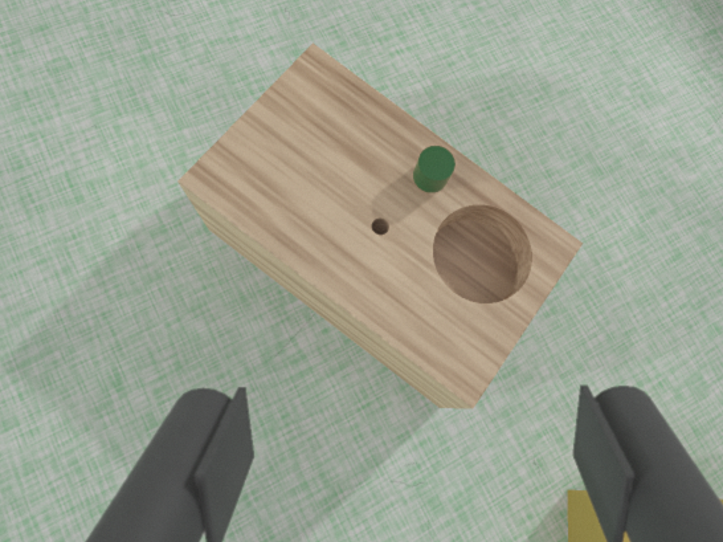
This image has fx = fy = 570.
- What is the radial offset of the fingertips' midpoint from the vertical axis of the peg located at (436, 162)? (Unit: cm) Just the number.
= 8.4
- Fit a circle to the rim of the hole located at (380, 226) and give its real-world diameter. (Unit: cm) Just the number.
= 0.6
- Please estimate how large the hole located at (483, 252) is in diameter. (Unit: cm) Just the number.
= 3.6
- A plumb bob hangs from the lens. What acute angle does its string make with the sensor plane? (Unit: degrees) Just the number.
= 76
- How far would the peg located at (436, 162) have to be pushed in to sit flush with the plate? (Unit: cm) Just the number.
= 1.2
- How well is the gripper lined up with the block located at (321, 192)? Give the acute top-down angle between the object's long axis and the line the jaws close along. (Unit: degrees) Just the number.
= 37
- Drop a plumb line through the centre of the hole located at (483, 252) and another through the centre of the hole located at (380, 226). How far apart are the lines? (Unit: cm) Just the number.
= 3.7
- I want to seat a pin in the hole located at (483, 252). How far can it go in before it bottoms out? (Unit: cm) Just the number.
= 1.8
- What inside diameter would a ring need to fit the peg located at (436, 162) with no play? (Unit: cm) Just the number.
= 1.3
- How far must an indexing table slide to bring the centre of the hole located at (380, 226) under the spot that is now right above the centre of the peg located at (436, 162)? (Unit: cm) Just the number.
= 2.7
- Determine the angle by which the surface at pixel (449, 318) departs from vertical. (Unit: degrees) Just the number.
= 90
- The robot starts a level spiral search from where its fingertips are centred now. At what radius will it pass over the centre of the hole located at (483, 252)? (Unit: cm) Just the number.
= 6.6
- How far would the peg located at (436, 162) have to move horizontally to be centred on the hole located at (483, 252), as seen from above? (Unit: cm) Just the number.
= 3.3
